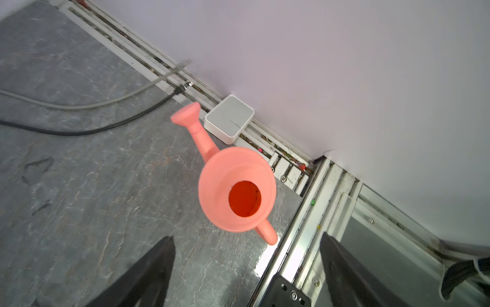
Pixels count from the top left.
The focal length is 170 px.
- Give me the side offset to the pink watering can at <237, 181>, measured from the fingertips.
- The left/right displacement of the pink watering can at <237, 181> relative to the tool tip is 10 millimeters to the left.
- find the forward offset of the pink watering can at <237, 181> from the fingertips along the tool axis
- The pink watering can at <237, 181> lies ahead of the gripper tips, along the gripper axis, by 108 millimeters.
